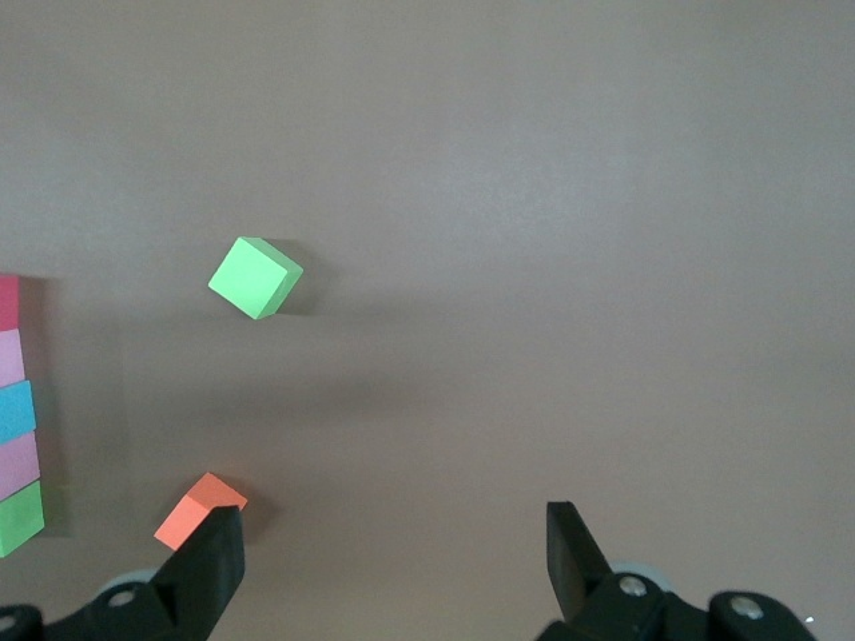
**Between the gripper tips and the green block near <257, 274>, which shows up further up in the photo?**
the green block near <257, 274>

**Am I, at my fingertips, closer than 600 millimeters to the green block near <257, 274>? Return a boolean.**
true

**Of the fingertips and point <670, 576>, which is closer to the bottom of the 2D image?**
point <670, 576>

